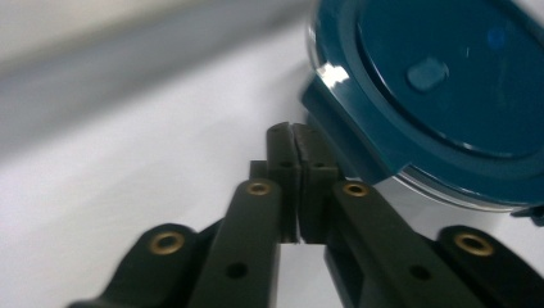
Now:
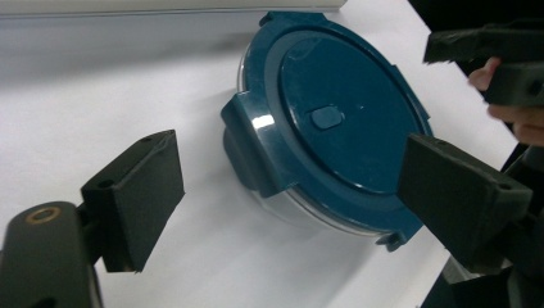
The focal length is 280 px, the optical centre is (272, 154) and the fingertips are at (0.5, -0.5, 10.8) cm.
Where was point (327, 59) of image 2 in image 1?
[410, 3]
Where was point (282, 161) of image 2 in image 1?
[386, 140]
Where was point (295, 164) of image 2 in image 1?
[403, 142]
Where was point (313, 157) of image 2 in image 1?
[421, 129]
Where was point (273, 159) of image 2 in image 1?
[375, 140]
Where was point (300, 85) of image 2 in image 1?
[386, 42]
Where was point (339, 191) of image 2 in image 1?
[460, 163]
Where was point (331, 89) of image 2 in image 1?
[424, 38]
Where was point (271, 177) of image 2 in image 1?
[375, 161]
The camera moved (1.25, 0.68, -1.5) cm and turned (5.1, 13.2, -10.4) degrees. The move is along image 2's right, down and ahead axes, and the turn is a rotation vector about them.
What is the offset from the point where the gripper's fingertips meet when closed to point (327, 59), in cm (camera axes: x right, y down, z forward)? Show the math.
Same point in image 1: (410, 3)
Lens distortion: small
Corrected for the turn = (410, 3) rotated by (-5.1, -13.2, 10.4) degrees = (353, 63)
Parallax in x = 353 - 327 = 26 px
Pixels from centre = 353 - 272 = 81 px
Depth = (focal length * move right - pixels from centre * move ahead) / parallax = (280 * 1.25 - 81 * (-1.5)) / 26 = (350 - (-121.5)) / 26 = 471.5 / 26 = 18.1 cm
Right of the camera = (x - centre x) * depth / focal length = (327 - 272) * 18.1 / 280 = 3.6 cm
Down from the camera = (y - centre y) * depth / focal length = (59 - 154) * 18.1 / 280 = -6.1 cm
Offset = (right, down, depth) - fingertips = (3.6, -6.1, 18.1) - (0.5, -0.5, 10.8) = (3.1, -5.6, 7.3) cm
Between the fingers? no
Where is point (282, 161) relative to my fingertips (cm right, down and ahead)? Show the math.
Same point in image 1: (386, 140)
Lens distortion: small
Corrected for the turn = (386, 140) rotated by (-5.1, -13.2, 10.4) degrees = (315, 179)
Parallax in x = 315 - 282 = 33 px
Pixels from centre = 315 - 272 = 43 px
Depth = (focal length * move right - pixels from centre * move ahead) / parallax = (280 * 1.25 - 43 * (-1.5)) / 33 = (350 - (-64.5)) / 33 = 414.5 / 33 = 12.6 cm
Right of the camera = (x - centre x) * depth / focal length = (282 - 272) * 12.6 / 280 = 0.5 cm
Down from the camera = (y - centre y) * depth / focal length = (161 - 154) * 12.6 / 280 = 0.3 cm
Offset = (right, down, depth) - fingertips = (0.5, 0.3, 12.6) - (0.5, -0.5, 10.8) = (0.0, 0.8, 1.8) cm
Between the fingers? maybe
